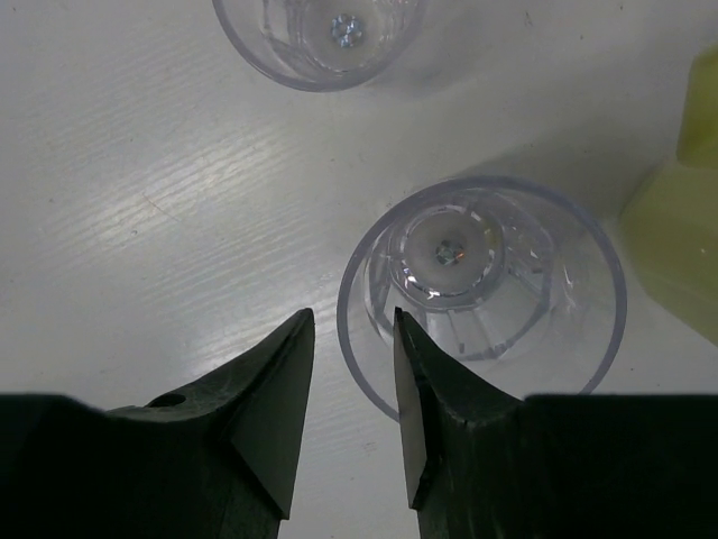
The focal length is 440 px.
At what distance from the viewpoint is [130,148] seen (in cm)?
20.9

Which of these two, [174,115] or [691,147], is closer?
[691,147]

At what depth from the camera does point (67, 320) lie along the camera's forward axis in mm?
236

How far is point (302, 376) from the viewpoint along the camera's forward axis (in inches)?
5.11

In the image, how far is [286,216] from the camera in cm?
21.4

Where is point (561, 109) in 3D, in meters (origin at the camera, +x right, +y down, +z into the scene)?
(0.086, -0.070, 0.194)

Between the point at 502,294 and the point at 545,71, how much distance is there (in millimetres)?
103

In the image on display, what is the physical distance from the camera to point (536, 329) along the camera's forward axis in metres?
0.22

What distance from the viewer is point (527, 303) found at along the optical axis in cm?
21.9

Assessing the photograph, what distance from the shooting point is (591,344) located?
0.22 metres

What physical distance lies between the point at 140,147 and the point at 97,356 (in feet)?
0.39

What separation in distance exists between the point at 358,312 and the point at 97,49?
6.78 inches

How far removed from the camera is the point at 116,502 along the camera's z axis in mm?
43

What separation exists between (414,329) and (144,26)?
0.598 ft

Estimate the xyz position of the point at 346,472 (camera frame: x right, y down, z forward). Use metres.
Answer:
(-0.013, 0.118, 0.252)

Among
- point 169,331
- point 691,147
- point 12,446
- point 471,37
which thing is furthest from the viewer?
point 169,331
